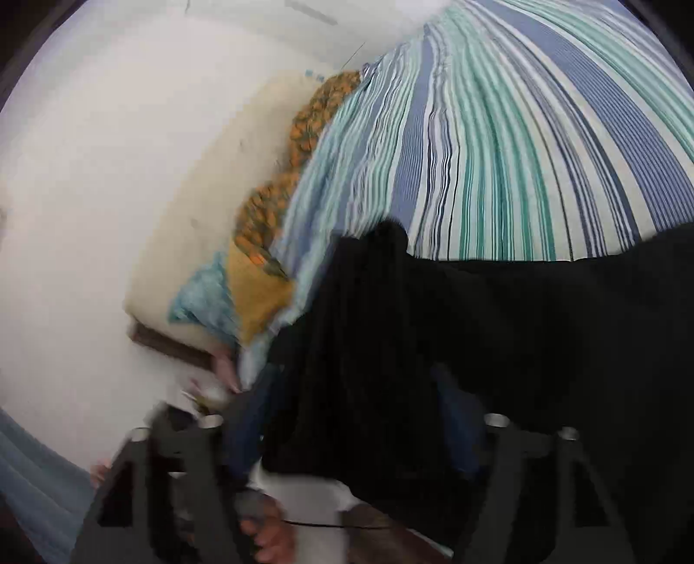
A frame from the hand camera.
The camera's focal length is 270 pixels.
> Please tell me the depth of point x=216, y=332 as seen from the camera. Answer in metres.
0.735 m.
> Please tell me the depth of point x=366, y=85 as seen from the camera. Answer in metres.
0.861 m.
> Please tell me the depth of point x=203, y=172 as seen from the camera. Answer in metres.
0.857 m.
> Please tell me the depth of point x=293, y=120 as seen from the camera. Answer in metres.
0.969 m.
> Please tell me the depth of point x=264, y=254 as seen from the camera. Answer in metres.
0.645 m.
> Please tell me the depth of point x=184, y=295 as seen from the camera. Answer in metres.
0.758 m.
